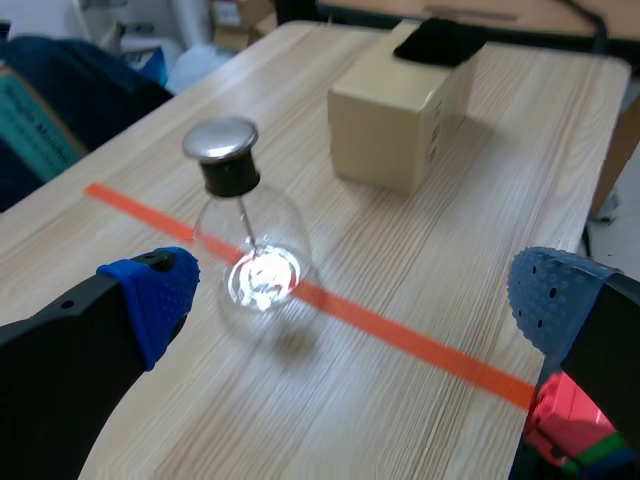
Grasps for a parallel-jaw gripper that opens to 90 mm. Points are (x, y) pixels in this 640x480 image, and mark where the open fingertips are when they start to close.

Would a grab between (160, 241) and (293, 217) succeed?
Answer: No

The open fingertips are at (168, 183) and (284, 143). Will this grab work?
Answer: Yes

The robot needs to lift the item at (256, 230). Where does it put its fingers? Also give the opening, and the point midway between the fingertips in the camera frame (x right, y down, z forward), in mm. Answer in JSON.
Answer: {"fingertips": [[183, 182], [279, 171]], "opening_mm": 68, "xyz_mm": [-63, -49, 270]}

